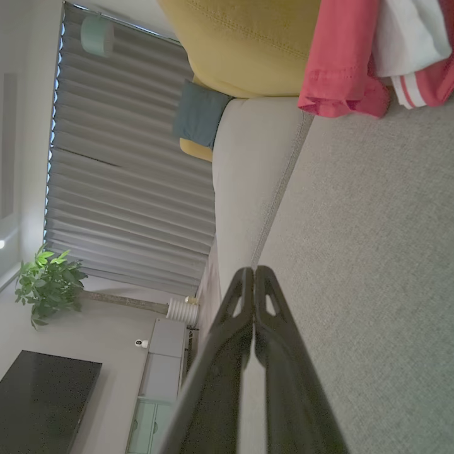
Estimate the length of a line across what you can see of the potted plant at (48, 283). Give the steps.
Real size ≈ 64.2 cm
Edges: (33, 261), (67, 310)
Apparent size = √((67 - 33)² + (310 - 261)²) = 60 px
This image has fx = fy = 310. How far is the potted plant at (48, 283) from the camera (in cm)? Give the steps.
Distance = focal length × real size / apparent size = 310 × 64.2 / 60 = 331.7 cm
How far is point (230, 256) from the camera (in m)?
0.789
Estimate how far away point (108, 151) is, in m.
3.534
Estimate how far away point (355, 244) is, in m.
0.222
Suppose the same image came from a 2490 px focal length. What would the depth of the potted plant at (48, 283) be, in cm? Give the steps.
Distance = focal length × real size / apparent size = 2490 × 64.2 / 60 = 2664.3 cm
